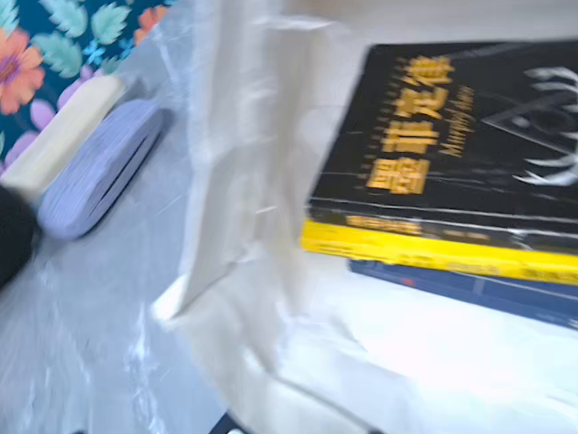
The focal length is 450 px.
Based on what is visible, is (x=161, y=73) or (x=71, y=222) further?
(x=161, y=73)

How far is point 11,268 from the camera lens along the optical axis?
14.19 inches

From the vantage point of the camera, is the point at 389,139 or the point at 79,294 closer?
the point at 389,139

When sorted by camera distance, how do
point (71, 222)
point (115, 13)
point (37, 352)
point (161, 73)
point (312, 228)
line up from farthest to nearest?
point (115, 13) → point (161, 73) → point (71, 222) → point (37, 352) → point (312, 228)

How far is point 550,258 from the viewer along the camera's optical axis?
22.6cm

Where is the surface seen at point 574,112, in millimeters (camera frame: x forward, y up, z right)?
(259, 51, 143)

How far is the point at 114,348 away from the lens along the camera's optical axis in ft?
0.983

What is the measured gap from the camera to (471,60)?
0.305 m

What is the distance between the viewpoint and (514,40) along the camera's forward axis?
30.5 cm

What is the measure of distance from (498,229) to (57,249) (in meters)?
0.344

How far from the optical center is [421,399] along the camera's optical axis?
0.725ft

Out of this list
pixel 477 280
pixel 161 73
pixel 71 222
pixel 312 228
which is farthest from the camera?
pixel 161 73

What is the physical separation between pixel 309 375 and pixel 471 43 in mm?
226

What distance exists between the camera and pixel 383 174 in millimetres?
270

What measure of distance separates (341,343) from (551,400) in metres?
0.088

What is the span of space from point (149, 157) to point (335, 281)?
0.253m

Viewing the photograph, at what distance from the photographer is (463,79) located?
29.7cm

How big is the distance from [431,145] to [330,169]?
0.057 m

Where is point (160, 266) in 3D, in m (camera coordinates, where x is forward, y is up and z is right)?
(0.336, -0.035, -0.100)

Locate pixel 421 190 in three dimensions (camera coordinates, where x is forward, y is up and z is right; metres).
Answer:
(0.255, 0.014, 0.068)

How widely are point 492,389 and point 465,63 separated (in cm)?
18.3

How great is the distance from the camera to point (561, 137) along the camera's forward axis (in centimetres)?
25.1

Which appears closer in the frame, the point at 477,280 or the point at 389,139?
the point at 477,280
